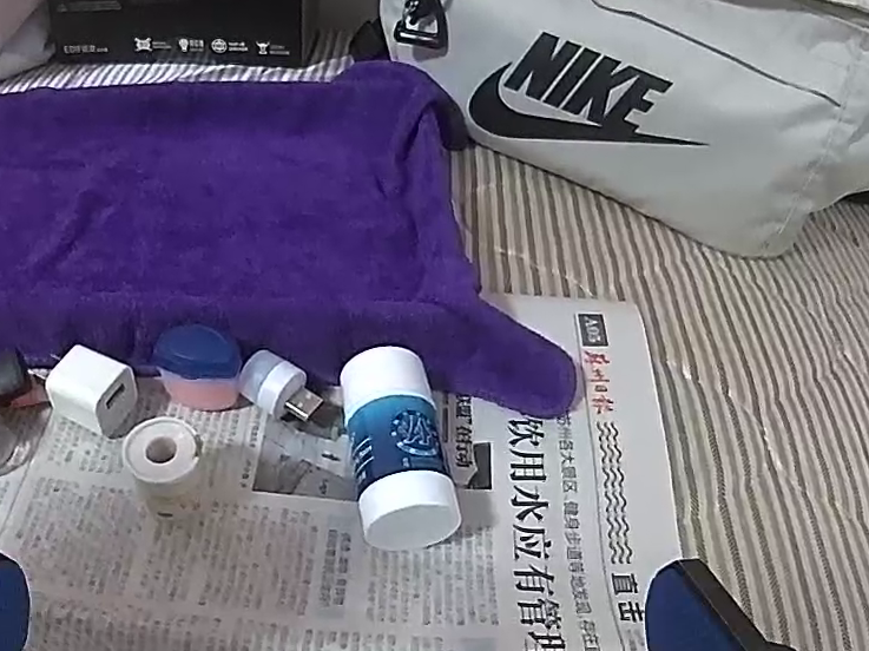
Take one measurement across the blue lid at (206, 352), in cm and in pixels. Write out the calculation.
Real size ≈ 3.6 cm
Edges: (153, 352), (239, 352)
Apparent size = 239 - 153 = 86 px
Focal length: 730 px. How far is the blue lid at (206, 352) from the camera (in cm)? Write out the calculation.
Depth = focal length · real size / apparent size = 730 · 3.6 / 86 = 30.6 cm
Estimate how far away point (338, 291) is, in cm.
35.8
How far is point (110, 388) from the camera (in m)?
0.29
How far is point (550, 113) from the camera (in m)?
0.40
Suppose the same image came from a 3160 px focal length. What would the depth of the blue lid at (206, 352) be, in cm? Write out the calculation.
Depth = focal length · real size / apparent size = 3160 · 3.6 / 86 = 132.3 cm
